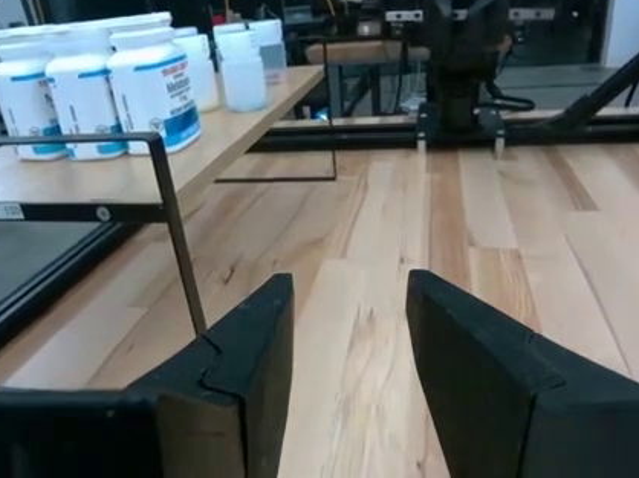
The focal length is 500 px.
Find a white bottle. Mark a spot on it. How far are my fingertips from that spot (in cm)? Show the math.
Where the fingertips would meet: at (348, 295), depth ≈ 11.0 cm
White bottle: at (150, 64), depth ≈ 28.2 cm
Ahead = object depth − fingertip depth = 28.2 − 11.0 = 17.2 cm
Right of the fingertips ≈ -9.7 cm
Down from the fingertips ≈ -10.1 cm
Straight-line distance = √(ahead² + right² + down²) = √(17.2² + (-9.7)² + (-10.1)²) = 22.2 cm
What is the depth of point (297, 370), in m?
0.33
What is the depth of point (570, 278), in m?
0.39
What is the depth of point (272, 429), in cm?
7.8
